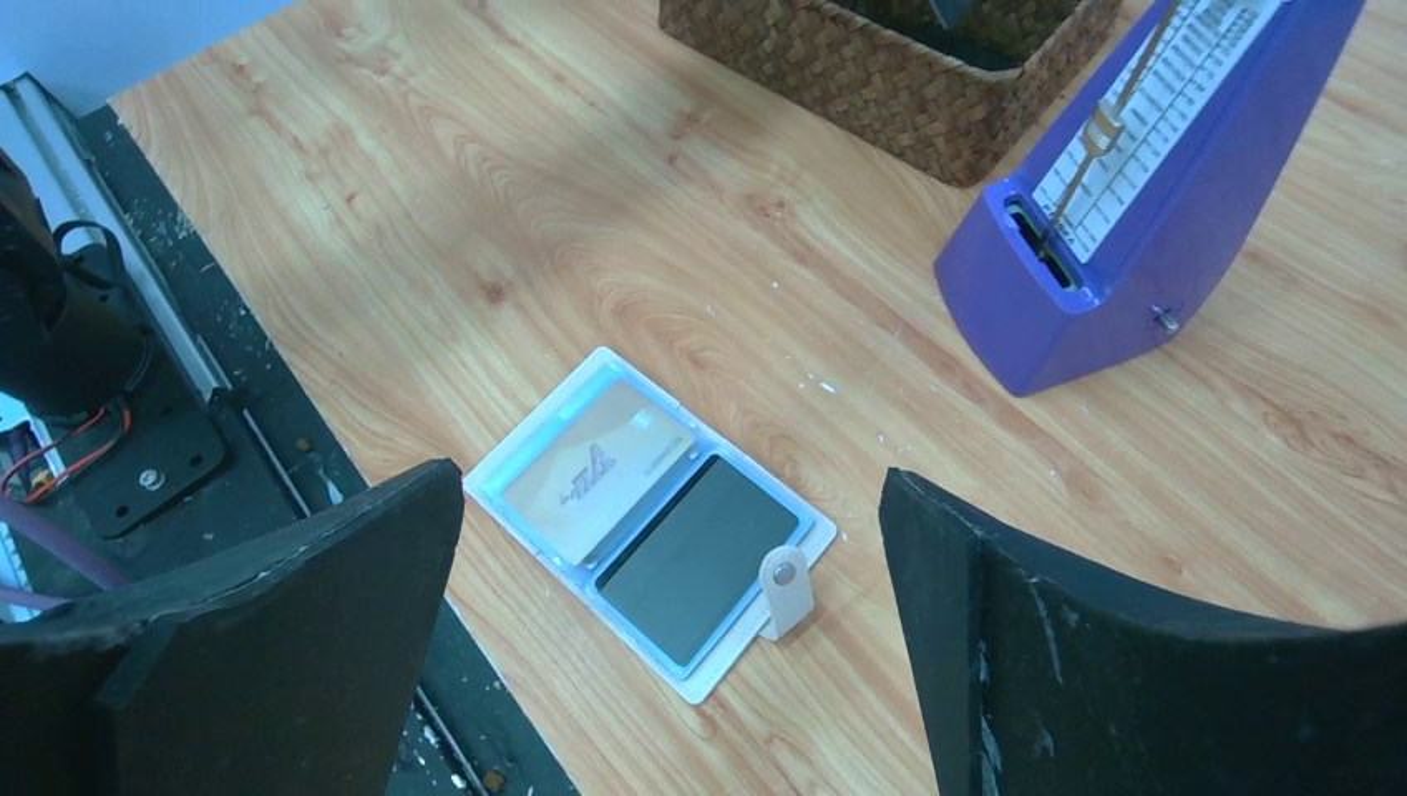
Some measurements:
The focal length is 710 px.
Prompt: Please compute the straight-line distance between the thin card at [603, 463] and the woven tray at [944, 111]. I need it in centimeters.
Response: approx. 26.7 centimeters

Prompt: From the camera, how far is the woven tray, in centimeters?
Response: approx. 39.1 centimeters

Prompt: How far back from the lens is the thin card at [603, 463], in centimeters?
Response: approx. 35.1 centimeters

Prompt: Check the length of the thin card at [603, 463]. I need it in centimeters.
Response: approx. 8.5 centimeters

